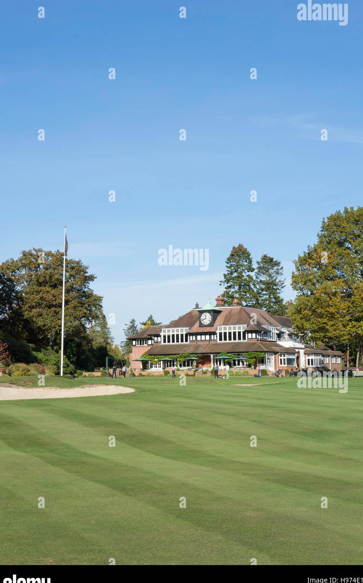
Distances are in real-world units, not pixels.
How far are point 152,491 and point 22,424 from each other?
10.0 m

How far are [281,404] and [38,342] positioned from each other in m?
58.9

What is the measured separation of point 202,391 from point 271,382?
1750 centimetres

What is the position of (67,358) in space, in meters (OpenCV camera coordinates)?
(-15.94, 9.44, 77.89)

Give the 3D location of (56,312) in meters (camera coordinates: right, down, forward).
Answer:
(-16.76, 2.84, 74.38)

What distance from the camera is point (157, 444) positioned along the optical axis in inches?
691

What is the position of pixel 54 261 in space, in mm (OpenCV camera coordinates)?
(-17418, -4150, 76302)

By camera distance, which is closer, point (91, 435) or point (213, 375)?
point (91, 435)

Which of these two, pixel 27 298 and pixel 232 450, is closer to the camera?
pixel 232 450

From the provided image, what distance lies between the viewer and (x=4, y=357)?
187ft

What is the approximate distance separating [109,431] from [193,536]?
37.5 ft

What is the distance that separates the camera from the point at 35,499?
10.4m

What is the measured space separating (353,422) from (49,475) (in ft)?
45.3

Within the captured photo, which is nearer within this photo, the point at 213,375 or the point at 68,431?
the point at 68,431

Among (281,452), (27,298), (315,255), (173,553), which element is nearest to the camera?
(173,553)

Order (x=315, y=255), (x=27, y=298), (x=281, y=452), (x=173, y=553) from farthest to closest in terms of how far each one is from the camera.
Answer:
(x=27, y=298)
(x=315, y=255)
(x=281, y=452)
(x=173, y=553)

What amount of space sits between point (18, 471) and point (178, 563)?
22.3 feet

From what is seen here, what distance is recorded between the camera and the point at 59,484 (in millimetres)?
11532

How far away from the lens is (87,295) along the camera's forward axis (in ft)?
258

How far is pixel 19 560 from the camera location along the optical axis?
726cm

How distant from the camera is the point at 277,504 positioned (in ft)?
34.2

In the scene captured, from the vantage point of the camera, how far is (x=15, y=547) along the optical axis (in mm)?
7787

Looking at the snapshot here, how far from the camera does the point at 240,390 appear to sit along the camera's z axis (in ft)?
115
